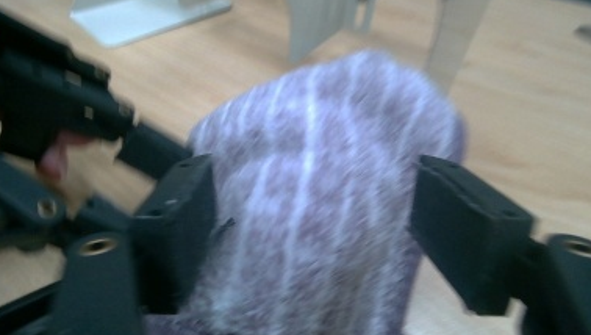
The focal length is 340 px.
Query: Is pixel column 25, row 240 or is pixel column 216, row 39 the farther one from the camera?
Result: pixel column 216, row 39
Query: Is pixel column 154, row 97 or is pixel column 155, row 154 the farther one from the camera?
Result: pixel column 154, row 97
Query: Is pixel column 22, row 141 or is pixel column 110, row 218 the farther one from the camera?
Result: pixel column 22, row 141
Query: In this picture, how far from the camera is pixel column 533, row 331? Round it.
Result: approximately 6 cm
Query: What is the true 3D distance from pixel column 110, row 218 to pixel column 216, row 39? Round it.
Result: approximately 24 cm
